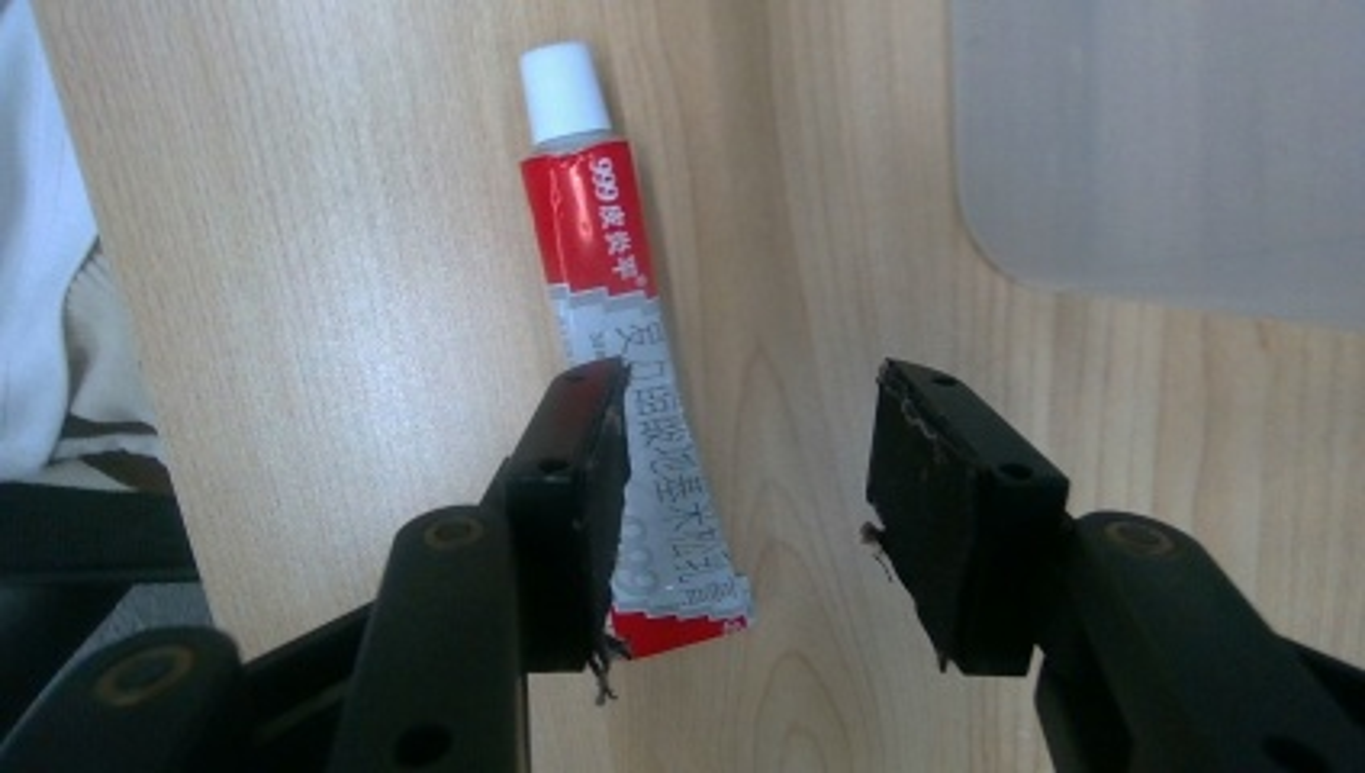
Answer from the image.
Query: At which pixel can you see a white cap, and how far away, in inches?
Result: <564, 95>, 4.9 inches
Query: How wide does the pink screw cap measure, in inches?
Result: Pink screw cap not visible.
